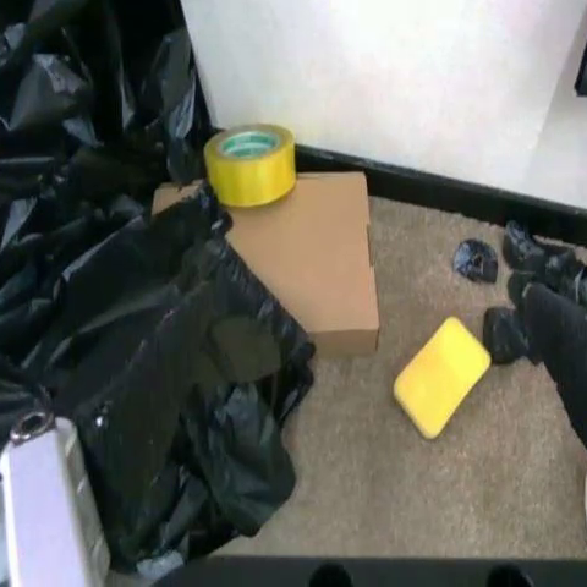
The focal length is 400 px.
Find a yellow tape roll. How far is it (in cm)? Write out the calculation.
Position in the image: (250, 159)
Endpoints: (207, 167), (294, 163)
Span in the image = sqrt((294 - 207)**2 + (167 - 163)**2) = 87 px
Real span ~ 11.2 cm
Depth = focal length * real span / span in the image = 400 * 11.2 / 87 = 51.5 cm
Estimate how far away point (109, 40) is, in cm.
41.6
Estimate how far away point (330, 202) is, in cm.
53.8
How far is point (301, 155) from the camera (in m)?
0.589
